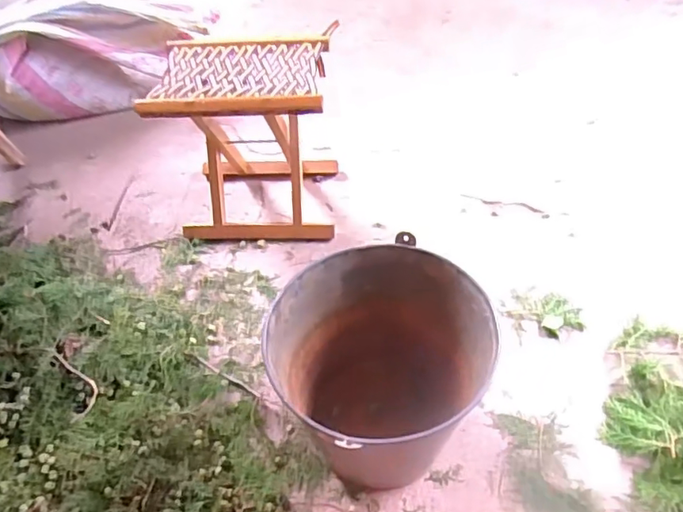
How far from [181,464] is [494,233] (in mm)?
751

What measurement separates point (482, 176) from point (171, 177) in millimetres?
772

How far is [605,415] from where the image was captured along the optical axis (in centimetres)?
88.3

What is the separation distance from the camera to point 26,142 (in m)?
1.45

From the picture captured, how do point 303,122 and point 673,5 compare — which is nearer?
point 303,122

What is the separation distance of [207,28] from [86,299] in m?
0.93

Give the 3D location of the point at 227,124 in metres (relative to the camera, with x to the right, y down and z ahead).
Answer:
(-0.304, -0.350, 1.471)

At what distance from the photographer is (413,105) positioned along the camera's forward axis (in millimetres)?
1710

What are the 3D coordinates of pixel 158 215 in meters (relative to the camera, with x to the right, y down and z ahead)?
(-0.420, -0.092, 1.270)

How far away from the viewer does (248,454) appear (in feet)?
2.79

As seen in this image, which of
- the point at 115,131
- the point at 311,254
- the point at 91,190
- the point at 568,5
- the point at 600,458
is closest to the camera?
the point at 600,458

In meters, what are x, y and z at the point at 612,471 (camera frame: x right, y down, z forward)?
(0.397, 0.316, 0.813)

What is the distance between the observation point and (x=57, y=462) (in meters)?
0.83

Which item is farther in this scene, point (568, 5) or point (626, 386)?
point (568, 5)

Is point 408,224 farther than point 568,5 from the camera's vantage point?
No

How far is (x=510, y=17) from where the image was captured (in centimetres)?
201.9

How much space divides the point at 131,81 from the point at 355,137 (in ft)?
2.31

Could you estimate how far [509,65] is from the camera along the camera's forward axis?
1862 mm

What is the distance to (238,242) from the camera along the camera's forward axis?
117.7 cm

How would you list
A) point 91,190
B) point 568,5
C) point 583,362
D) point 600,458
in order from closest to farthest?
point 600,458 → point 583,362 → point 91,190 → point 568,5

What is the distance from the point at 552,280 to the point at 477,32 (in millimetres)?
1283

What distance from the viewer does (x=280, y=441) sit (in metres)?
0.87

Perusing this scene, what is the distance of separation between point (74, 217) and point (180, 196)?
0.24m
